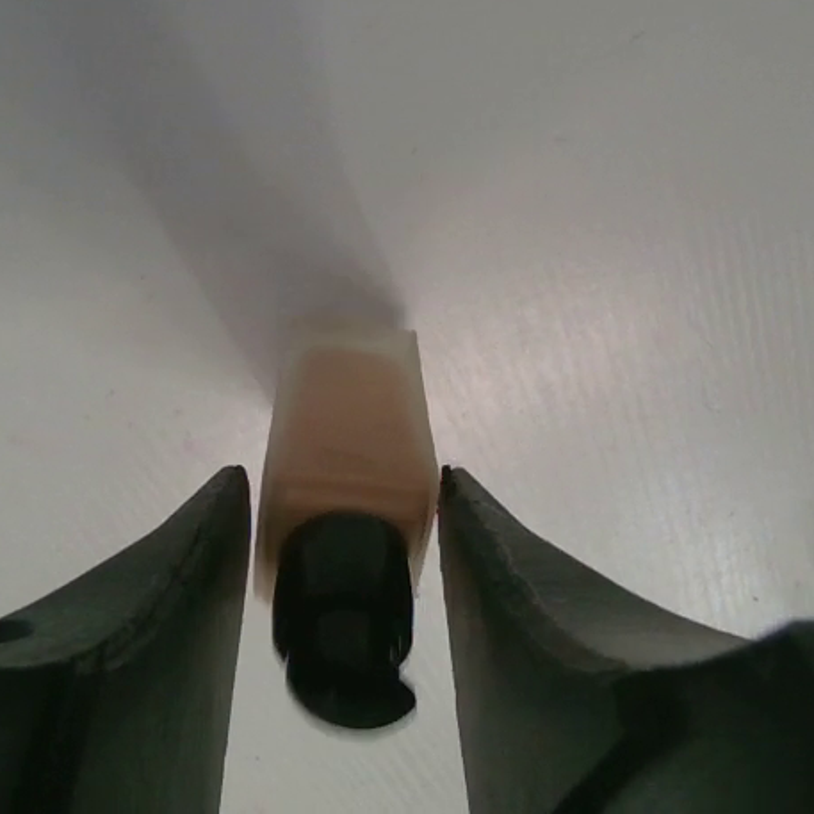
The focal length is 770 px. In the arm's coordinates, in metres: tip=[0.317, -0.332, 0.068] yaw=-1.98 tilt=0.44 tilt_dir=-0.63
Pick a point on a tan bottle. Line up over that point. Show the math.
Tan bottle: at (350, 465)
Spot straight below the gripper: (343, 480)
Error right in the picture ≈ 0.000 m
Error up in the picture ≈ 0.009 m
Picture right, in the arm's axes = (cos(yaw), sin(yaw)) = (cos(-1.98), sin(-1.98)) = (-0.398, -0.917)
Picture up, in the arm's axes = (-sin(yaw), cos(yaw)) = (0.917, -0.398)
Move = error right · picture right + error up · picture up = 0.000 · (-0.398, -0.917) + 0.009 · (0.917, -0.398) = (0.008, -0.004) m
Target = tip + move = (0.317, -0.332) + (0.008, -0.004) = (0.325, -0.336) m
Distance to move = √(0.008² + (-0.004)²) = 0.009 m
Already lined up (within 0.02 m)? 0.009 < 0.02, so yes
